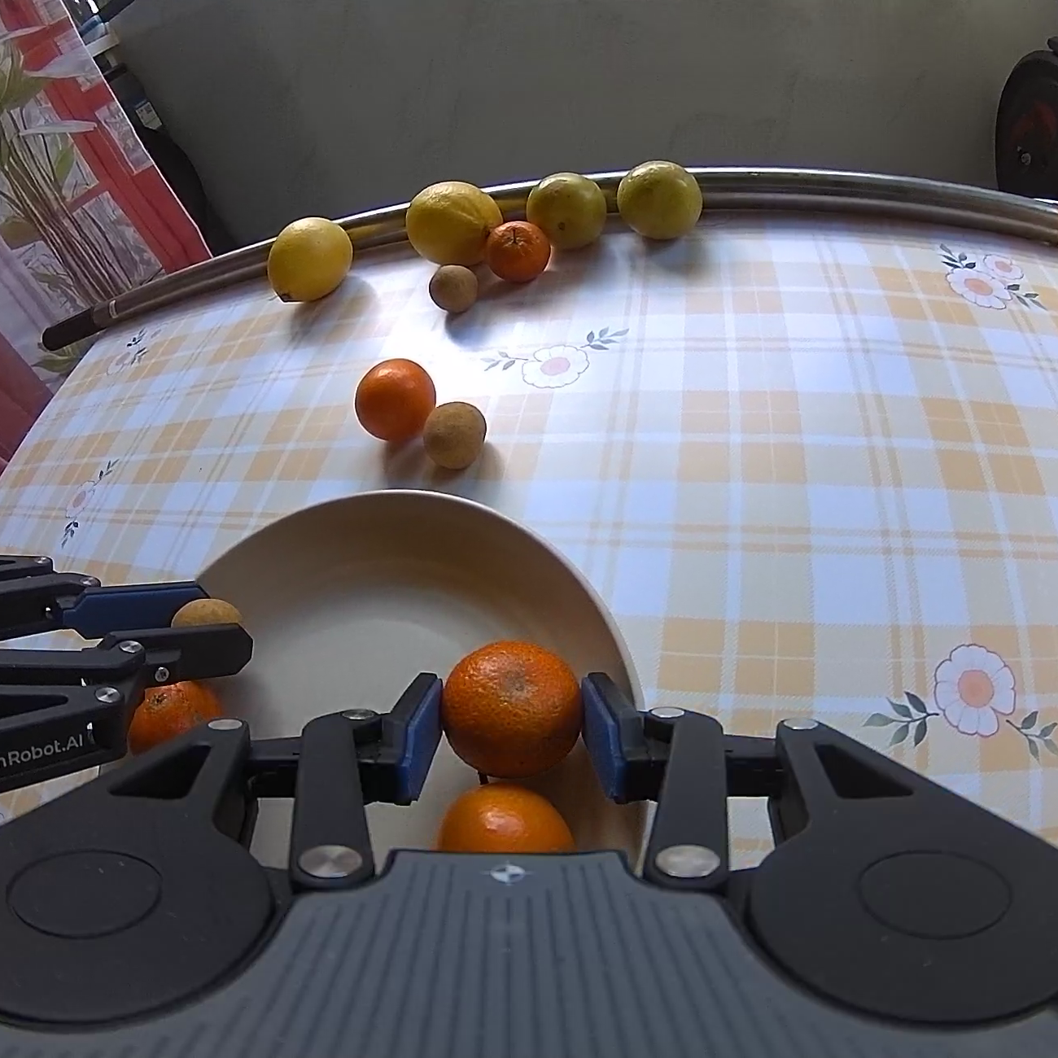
- A helper must lay a rope straight from the camera to one object. Which requires the longest rope, the small brown fruit at 455,427 or the orange fruit at 509,706?
- the small brown fruit
- A shout from the camera bounces off each object. Which of the orange fruit at 509,706 or the small brown fruit at 455,427 sends its echo back quicker?
- the orange fruit
